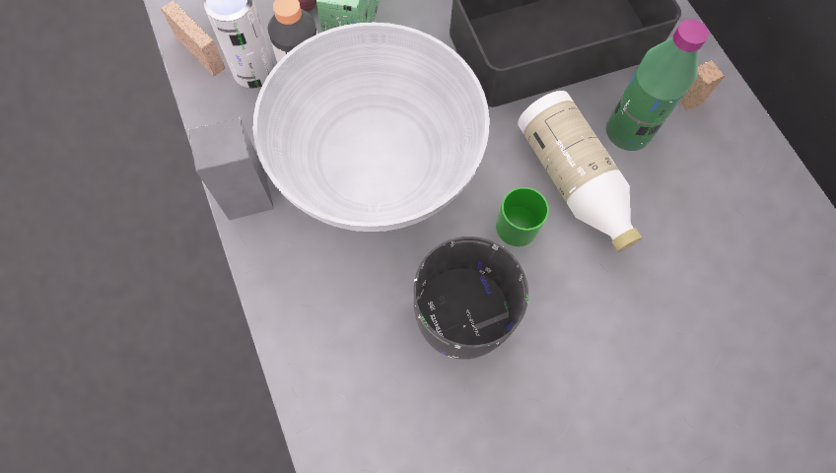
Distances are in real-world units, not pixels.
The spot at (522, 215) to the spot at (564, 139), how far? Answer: ~10 centimeters.
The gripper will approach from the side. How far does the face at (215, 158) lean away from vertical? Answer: ~90°.
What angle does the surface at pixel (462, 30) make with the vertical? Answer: ~0°.
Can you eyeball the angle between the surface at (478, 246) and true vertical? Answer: ~1°.
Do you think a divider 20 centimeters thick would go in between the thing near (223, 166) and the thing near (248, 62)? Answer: No.
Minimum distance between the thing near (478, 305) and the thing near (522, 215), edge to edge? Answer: ~4 centimeters.
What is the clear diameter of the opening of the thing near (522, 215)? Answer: ~5 centimeters.
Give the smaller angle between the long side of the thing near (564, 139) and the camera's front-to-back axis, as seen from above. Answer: ~29°.
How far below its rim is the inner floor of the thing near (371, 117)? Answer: ~9 centimeters.
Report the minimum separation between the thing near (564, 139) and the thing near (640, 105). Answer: ~4 centimeters.
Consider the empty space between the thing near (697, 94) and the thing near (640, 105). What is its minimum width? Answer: ~5 centimeters.
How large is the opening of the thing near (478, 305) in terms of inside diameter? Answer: ~11 centimeters.
